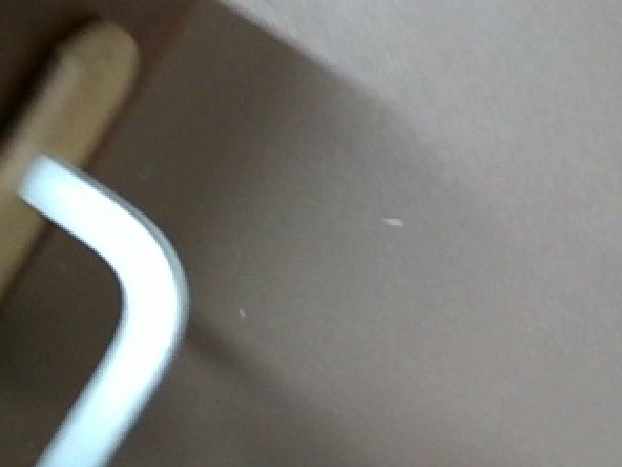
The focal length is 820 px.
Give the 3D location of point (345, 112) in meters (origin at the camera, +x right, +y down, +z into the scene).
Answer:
(0.011, -0.038, 0.264)

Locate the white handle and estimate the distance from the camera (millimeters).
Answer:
[110, 373], 116 millimeters

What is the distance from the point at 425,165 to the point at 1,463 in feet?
0.57

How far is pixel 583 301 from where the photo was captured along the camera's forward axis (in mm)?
260

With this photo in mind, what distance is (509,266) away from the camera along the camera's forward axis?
26.2 centimetres

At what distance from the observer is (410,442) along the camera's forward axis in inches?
10.32

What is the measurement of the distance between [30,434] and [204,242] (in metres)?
0.09

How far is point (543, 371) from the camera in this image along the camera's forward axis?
0.855 feet

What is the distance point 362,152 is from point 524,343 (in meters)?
0.08

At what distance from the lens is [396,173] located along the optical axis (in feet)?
0.86

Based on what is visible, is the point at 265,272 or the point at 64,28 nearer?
the point at 64,28

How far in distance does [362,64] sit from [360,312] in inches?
3.12

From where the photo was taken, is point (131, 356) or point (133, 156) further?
point (133, 156)

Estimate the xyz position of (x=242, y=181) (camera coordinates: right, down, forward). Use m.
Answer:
(-0.022, -0.017, 0.265)

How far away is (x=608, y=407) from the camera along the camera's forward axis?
260mm

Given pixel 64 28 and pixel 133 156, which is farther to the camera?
pixel 133 156

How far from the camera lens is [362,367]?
0.26 meters

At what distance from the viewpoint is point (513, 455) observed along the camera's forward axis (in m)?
0.26
